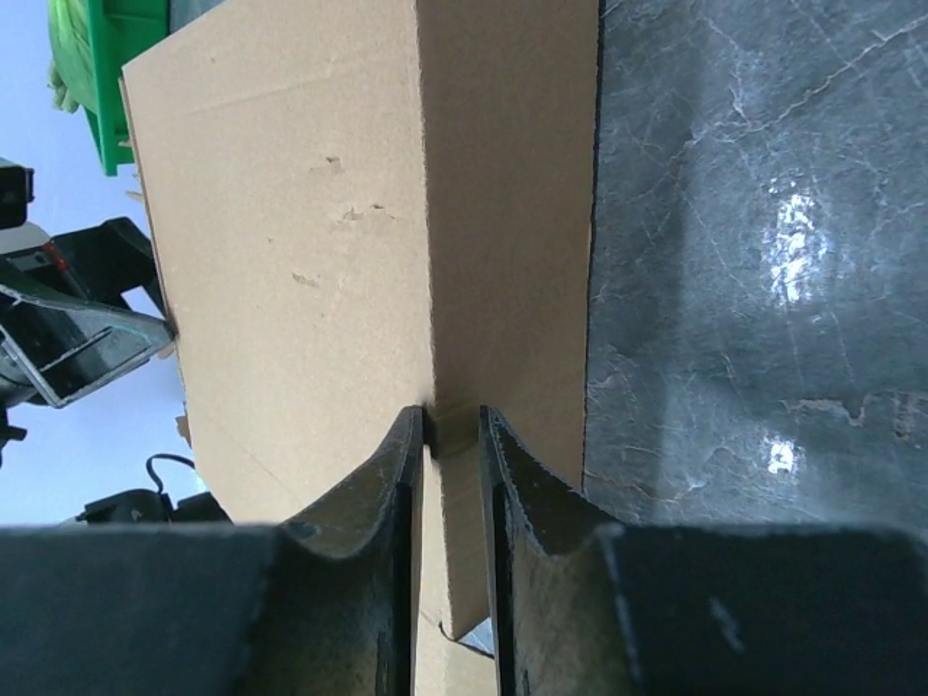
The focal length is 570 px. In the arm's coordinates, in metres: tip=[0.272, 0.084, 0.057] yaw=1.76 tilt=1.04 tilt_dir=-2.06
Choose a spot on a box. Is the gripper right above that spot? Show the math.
Box: at (366, 170)
Spot straight below the gripper: (515, 397)
Gap right in the picture ~ -0.025 m
Gap up in the picture ~ 0.062 m
Picture right, in the arm's axes = (cos(yaw), sin(yaw)) = (cos(1.76), sin(1.76)) = (-0.188, 0.982)
Picture up, in the arm's axes = (-sin(yaw), cos(yaw)) = (-0.982, -0.188)
Move = gap right * picture right + gap up * picture up = -0.025 * (-0.188, 0.982) + 0.062 * (-0.982, -0.188) = (-0.056, -0.036) m
Target = tip + move = (0.272, 0.084) + (-0.056, -0.036) = (0.216, 0.048) m
Distance to move = sqrt((-0.056)**2 + (-0.036)**2) = 0.067 m
Lined up (within 0.02 m)? 0.067 >= 0.02, so no
